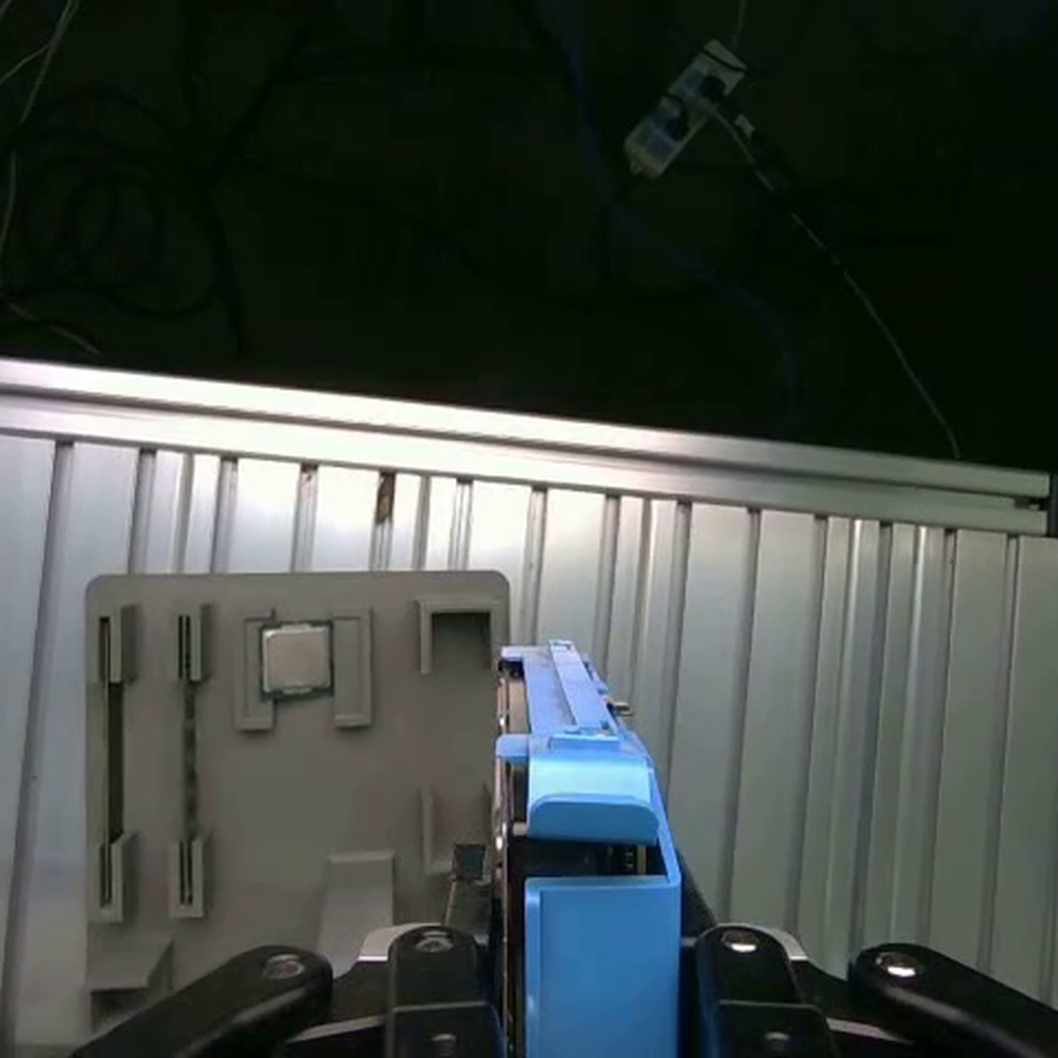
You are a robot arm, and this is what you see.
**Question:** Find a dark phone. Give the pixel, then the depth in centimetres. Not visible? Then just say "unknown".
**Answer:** unknown

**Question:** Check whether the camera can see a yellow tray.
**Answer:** No.

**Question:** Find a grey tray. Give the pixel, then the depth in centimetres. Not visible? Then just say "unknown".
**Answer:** 177,730, 42.1 centimeters

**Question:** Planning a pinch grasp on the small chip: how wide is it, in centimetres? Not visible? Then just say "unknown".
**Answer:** 3.2 centimeters.

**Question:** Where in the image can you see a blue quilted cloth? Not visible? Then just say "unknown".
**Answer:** unknown

